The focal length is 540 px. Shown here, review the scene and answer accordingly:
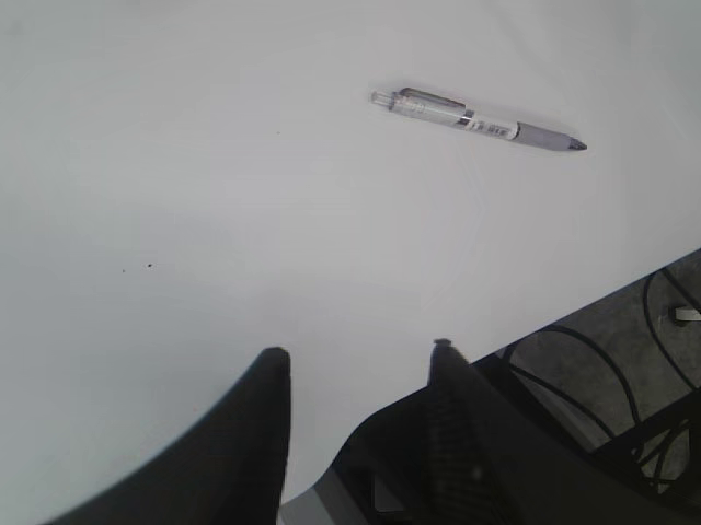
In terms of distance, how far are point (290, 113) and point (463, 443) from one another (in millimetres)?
244

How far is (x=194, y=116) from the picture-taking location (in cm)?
28.7

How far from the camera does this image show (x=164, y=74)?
282mm

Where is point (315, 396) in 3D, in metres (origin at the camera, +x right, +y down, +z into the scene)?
(-0.020, 0.088, 0.312)

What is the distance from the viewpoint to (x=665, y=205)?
0.39 m

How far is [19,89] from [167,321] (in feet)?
0.44

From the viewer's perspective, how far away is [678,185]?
391mm

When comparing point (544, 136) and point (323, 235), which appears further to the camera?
point (544, 136)

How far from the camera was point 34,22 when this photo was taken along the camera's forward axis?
26.3 cm

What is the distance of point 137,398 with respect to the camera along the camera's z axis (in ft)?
0.93

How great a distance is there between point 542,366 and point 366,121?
1.05 meters

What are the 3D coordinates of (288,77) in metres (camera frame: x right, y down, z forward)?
(-0.035, -0.094, 0.301)

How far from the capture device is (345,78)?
0.31 meters

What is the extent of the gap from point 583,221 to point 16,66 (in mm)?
342

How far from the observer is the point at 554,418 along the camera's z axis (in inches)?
24.07

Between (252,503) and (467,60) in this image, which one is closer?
(252,503)

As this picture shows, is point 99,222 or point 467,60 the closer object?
point 99,222
